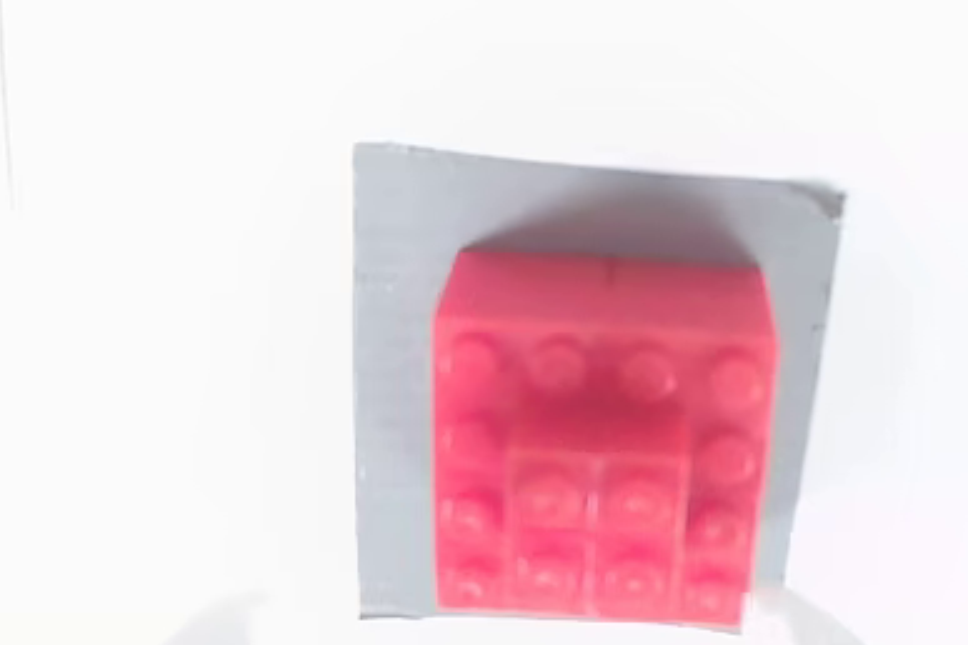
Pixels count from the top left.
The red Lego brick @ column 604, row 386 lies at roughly 5 inches from the camera.
